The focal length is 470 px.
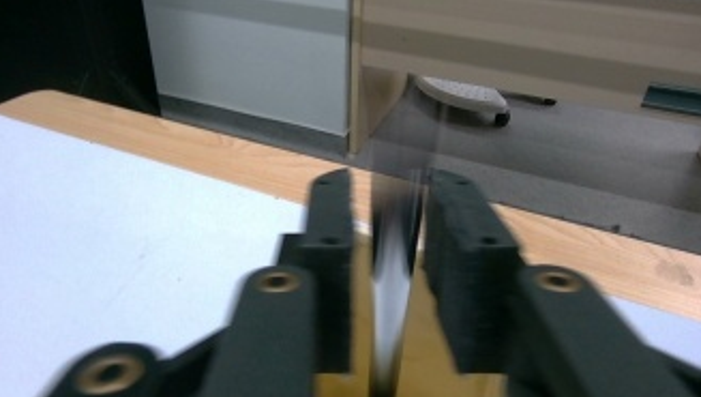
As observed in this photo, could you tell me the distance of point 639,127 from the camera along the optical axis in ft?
5.972

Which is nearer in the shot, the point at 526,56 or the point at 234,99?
the point at 526,56

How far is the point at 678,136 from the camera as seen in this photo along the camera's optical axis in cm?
176.1

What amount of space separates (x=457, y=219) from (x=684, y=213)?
1.623 metres

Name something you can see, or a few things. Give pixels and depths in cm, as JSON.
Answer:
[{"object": "thin rod", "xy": [389, 299], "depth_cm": 10.0}]

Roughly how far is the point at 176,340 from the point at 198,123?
1513mm

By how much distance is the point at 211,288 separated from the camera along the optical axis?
0.291 meters

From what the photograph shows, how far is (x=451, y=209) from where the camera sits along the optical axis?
3.47 inches

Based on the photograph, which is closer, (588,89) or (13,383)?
(13,383)

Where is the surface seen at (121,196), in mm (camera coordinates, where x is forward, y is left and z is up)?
(365, 180, 2)

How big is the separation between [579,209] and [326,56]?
89.3 cm

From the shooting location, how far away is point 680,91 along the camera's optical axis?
111.4 cm

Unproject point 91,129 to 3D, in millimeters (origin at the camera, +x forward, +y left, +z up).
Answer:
(491, 277, 73)

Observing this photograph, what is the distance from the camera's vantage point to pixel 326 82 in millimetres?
1488

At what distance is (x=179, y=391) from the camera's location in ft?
0.205

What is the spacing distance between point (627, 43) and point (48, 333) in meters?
1.273

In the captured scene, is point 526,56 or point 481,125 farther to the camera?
point 481,125

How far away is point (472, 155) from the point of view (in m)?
1.618
